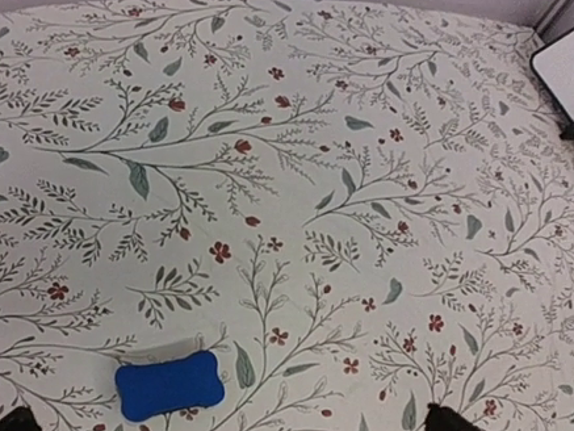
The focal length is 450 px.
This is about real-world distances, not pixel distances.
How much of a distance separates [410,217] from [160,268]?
0.773 feet

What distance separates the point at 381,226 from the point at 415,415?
16.9 centimetres

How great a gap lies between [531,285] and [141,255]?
1.282 ft

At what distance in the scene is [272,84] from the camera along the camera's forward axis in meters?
0.45

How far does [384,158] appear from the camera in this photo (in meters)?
0.44

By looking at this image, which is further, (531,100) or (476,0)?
(476,0)

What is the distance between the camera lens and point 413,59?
54.5 centimetres

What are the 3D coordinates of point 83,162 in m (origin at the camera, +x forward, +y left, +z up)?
(0.343, 0.168, 0.044)

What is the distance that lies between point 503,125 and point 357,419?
0.42 meters

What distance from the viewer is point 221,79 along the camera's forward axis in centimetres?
42.8

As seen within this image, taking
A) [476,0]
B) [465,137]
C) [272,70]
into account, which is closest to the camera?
[272,70]

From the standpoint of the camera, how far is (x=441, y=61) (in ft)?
1.86

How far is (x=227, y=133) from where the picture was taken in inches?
15.73

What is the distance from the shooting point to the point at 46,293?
28.7 centimetres

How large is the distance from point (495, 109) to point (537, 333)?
30.0cm

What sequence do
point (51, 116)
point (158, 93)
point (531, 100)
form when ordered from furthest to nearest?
point (531, 100), point (158, 93), point (51, 116)

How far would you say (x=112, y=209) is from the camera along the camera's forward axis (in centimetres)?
33.3

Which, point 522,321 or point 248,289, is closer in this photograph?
point 248,289

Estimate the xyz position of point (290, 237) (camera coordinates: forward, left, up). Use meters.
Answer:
(0.370, -0.003, -0.018)

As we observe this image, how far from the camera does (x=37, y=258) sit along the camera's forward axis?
0.30 metres

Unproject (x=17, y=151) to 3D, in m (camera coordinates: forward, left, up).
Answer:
(0.328, 0.226, 0.054)

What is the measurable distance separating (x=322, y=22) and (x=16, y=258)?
43.6cm

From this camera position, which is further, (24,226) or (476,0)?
(476,0)
